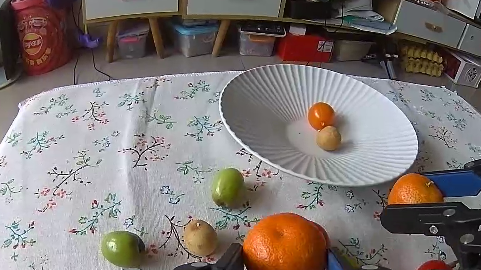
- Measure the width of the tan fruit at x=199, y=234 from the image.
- 2.7 cm
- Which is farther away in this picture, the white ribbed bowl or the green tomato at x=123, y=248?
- the white ribbed bowl
